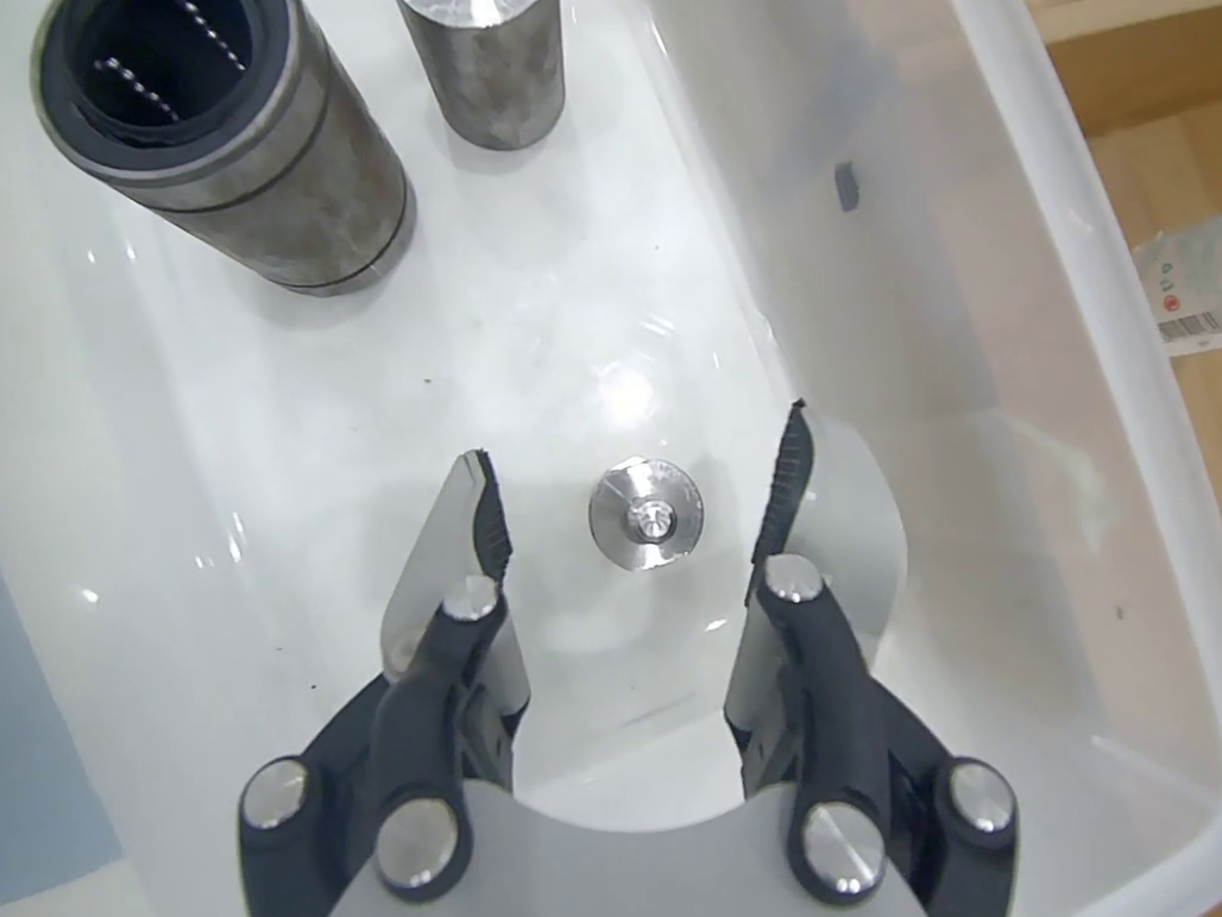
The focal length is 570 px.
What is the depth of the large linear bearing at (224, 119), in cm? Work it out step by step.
True size ≈ 4.7 cm
Edges: (113, 188), (332, 53)
Size in pixels = √((332 − 113)² + (188 − 53)²) = 257 px
Distance = focal length × true size / size in pixels = 570 × 4.7 / 257 = 10.4 cm
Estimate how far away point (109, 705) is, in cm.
15.4
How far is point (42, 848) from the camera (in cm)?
15.2
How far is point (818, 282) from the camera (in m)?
0.147
